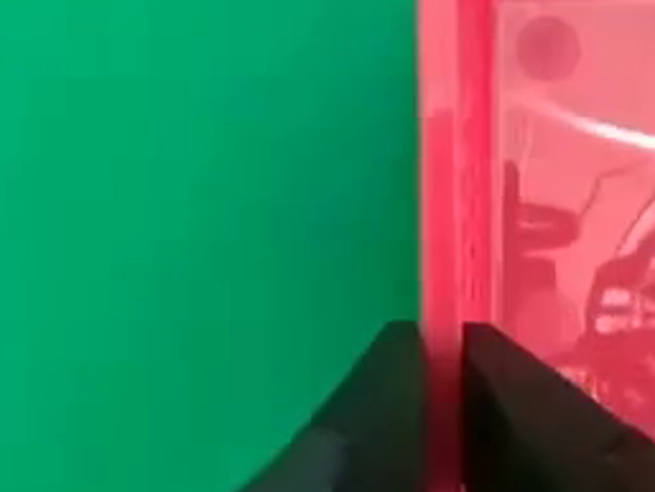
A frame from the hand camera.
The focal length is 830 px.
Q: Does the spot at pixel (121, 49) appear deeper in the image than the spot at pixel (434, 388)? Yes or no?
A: yes
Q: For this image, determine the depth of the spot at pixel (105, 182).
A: Close to 0.172 m.
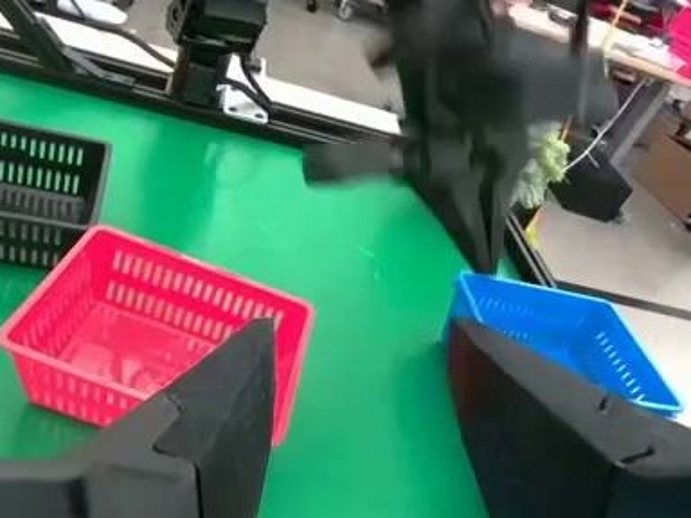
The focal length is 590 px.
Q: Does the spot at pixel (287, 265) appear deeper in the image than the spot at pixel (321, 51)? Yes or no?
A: no
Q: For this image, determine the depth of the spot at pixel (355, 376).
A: Close to 0.421 m.
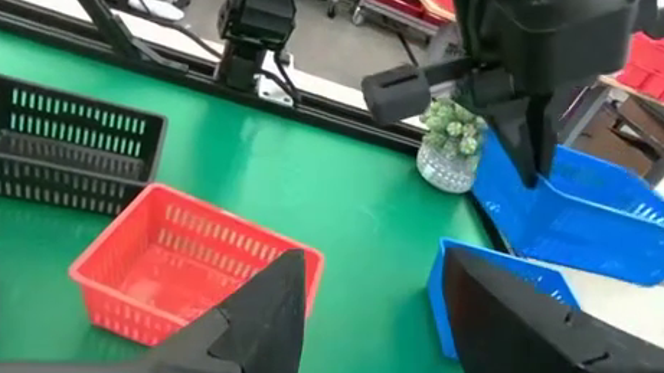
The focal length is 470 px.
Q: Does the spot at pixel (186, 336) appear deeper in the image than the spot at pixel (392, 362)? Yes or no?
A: no
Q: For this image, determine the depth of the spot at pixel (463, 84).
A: Close to 0.265 m.
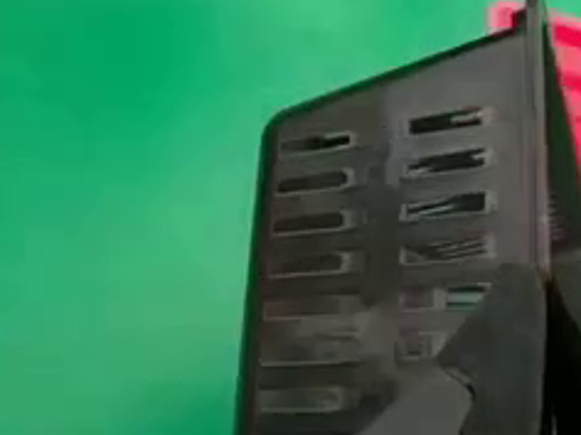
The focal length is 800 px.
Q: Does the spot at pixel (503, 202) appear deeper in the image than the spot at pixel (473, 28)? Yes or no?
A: no
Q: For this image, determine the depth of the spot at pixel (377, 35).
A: Close to 0.355 m.
